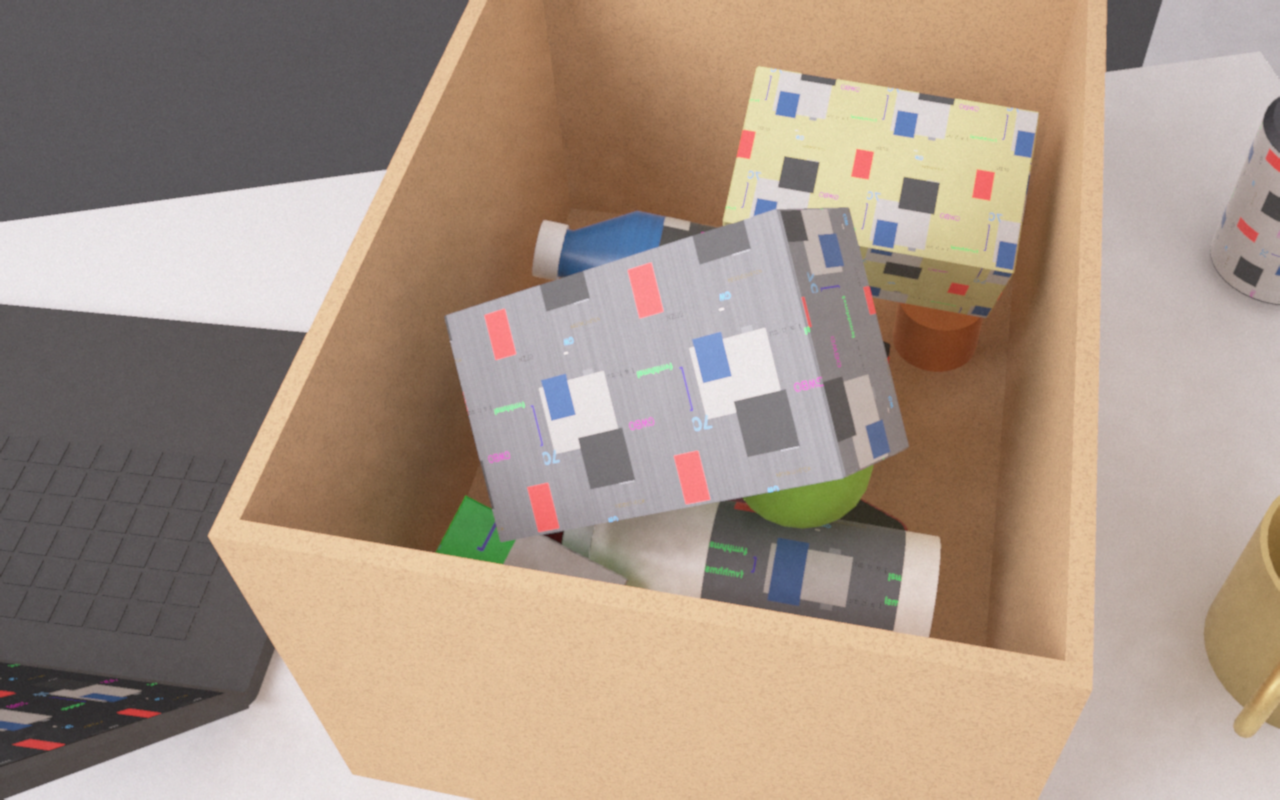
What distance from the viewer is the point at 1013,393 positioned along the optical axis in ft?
2.288

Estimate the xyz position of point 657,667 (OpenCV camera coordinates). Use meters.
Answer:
(0.006, 0.095, 0.464)

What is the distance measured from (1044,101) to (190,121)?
2.180 feet

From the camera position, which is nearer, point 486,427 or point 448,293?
point 486,427

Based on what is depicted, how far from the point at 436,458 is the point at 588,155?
0.815ft

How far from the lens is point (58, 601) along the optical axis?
69.0 cm

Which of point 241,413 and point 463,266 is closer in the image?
point 463,266

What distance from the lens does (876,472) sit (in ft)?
2.365

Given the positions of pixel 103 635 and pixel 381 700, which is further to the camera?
pixel 103 635

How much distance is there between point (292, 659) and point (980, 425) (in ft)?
1.309

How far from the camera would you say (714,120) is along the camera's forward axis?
77.4 centimetres

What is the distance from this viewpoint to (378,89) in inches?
40.95

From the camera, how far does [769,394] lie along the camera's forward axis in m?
0.469

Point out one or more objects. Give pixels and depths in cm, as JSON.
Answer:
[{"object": "bottle", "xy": [774, 564], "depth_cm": 57.4}]

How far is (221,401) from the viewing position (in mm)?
766

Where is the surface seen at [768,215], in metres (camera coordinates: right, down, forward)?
(0.045, -0.065, 0.459)

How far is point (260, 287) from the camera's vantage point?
837mm

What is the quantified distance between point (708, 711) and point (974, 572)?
246mm
